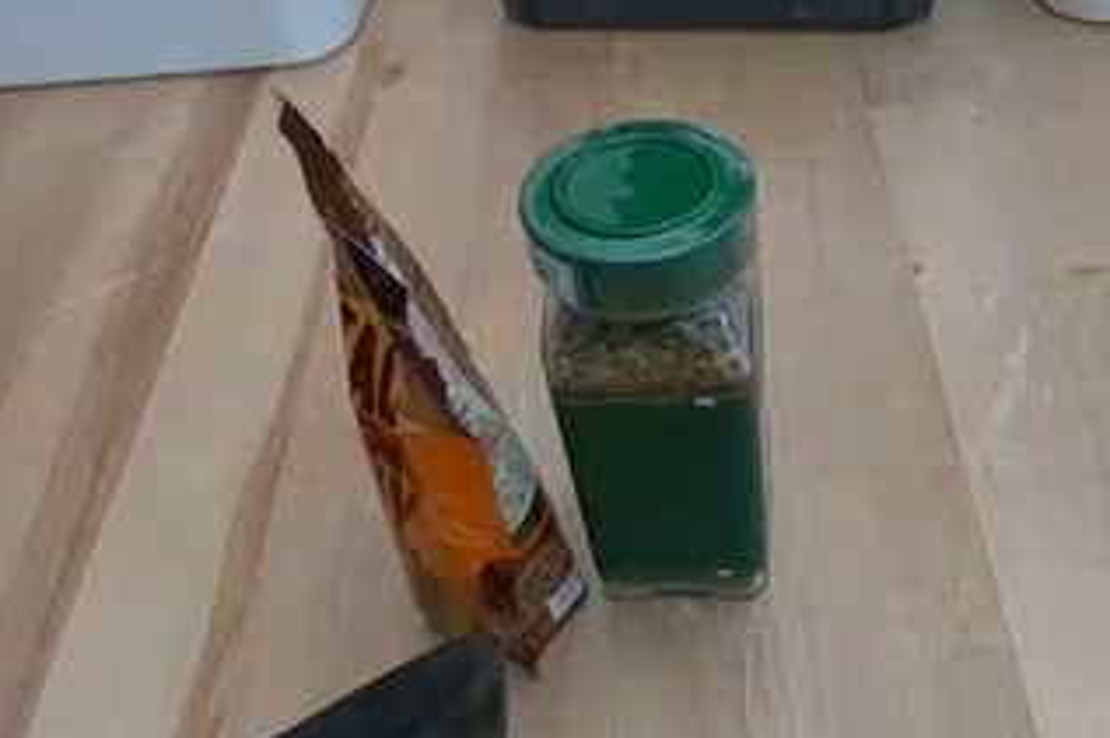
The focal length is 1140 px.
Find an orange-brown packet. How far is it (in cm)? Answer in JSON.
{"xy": [442, 445], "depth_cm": 21.3}
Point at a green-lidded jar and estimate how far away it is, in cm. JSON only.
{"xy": [642, 358], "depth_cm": 21.9}
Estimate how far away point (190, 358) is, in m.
0.350
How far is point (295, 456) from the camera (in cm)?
32.1
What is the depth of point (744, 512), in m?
0.257
